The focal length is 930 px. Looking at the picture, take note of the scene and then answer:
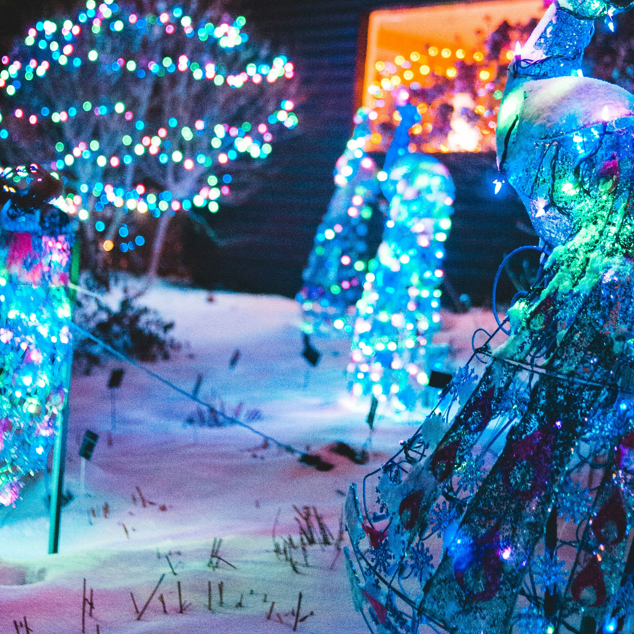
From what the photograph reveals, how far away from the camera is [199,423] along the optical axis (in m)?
7.44

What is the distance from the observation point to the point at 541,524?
228 cm

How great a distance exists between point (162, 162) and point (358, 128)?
214 inches

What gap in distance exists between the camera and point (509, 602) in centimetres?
229

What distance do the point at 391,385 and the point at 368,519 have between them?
4.74 m

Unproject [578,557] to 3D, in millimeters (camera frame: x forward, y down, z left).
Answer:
(2268, 589, -641)

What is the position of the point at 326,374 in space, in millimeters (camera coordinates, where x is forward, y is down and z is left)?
(9607, 598, -105)

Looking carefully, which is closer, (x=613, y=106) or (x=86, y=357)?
(x=613, y=106)

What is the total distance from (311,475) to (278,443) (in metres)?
0.63

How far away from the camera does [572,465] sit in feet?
7.59

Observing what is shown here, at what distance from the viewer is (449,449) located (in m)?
2.46

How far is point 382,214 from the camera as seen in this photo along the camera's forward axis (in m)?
15.0

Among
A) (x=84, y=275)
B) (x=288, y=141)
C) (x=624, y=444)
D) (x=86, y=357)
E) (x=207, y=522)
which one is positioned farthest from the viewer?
(x=288, y=141)

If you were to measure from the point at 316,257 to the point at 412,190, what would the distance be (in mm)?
3756

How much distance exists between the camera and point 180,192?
15.4m

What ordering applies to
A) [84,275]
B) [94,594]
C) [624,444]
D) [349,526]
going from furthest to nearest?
1. [84,275]
2. [94,594]
3. [349,526]
4. [624,444]

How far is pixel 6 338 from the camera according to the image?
4075 millimetres

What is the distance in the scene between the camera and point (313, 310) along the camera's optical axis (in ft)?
36.4

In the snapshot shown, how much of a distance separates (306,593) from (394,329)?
4.00 m

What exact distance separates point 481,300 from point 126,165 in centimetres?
644

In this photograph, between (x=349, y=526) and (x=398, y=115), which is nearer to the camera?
(x=349, y=526)

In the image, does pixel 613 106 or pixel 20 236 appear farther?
pixel 20 236

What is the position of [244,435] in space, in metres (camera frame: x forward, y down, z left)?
(6.99, 0.89, 0.54)
